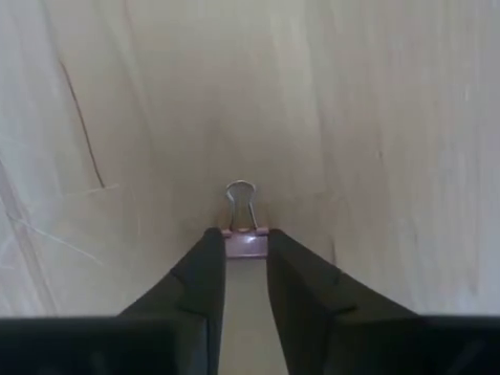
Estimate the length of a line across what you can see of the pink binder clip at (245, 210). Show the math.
True span ~ 2.2 cm
Edge pixels: (245, 181), (245, 258)
Span in the image = 258 - 181 = 77 px
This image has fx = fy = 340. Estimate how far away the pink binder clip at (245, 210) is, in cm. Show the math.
Depth = focal length * true span / span in the image = 340 * 2.2 / 77 = 9.7 cm
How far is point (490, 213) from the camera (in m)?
0.096
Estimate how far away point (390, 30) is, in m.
0.082
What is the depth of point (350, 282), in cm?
6.8
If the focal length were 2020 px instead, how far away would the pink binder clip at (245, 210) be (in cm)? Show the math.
Depth = focal length * true span / span in the image = 2020 * 2.2 / 77 = 57.7 cm
